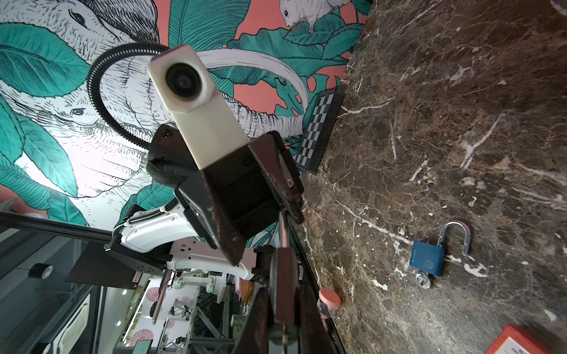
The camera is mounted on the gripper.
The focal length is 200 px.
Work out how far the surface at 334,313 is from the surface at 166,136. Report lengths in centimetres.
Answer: Approximately 41.7 cm
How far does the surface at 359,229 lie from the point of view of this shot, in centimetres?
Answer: Approximately 40.6 cm
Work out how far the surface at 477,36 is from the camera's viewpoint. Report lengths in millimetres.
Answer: Approximately 291 mm
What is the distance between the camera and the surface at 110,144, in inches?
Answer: Approximately 24.7 in
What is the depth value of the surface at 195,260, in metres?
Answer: Approximately 0.440 m
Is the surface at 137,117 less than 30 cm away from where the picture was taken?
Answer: No
